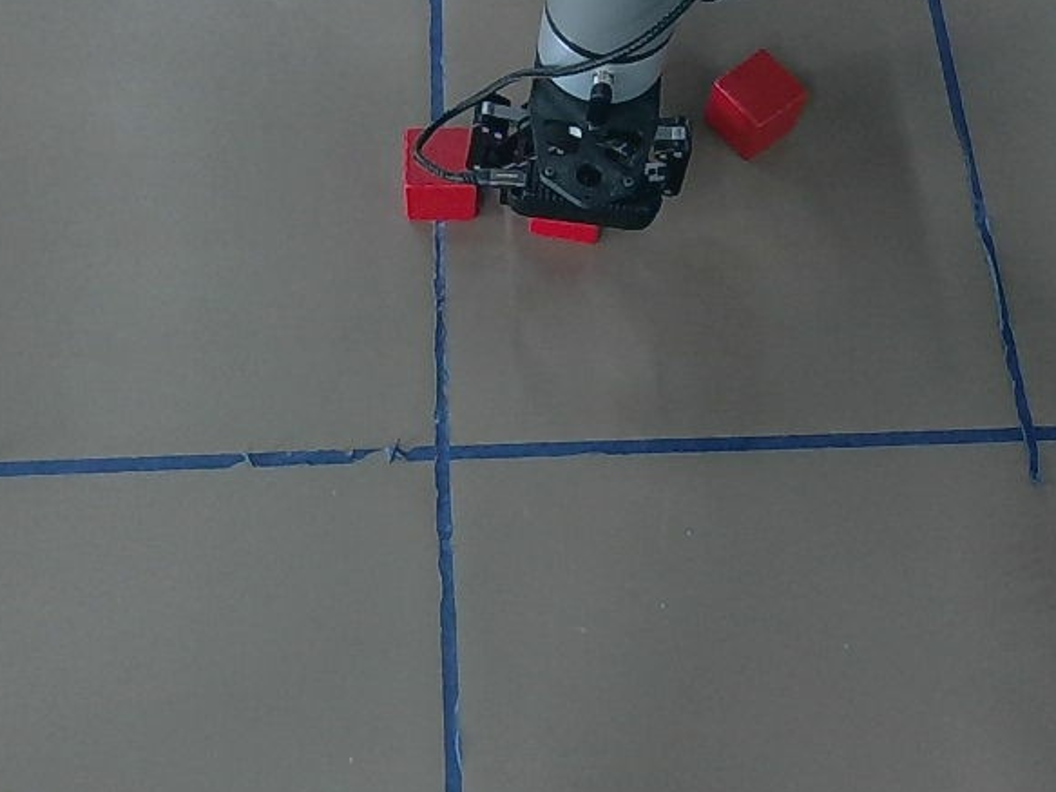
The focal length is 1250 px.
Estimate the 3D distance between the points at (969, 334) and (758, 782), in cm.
34.5
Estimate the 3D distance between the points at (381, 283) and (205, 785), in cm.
34.2
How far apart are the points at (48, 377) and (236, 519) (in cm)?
16.5
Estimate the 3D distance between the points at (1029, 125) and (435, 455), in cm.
52.4
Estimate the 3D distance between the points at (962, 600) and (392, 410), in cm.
39.4
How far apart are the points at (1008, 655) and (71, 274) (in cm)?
67.6
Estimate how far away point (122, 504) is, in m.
0.811
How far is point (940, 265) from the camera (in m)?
0.910
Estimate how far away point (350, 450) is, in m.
0.833
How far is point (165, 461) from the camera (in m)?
0.824
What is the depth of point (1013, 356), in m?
0.883
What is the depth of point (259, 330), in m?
0.863
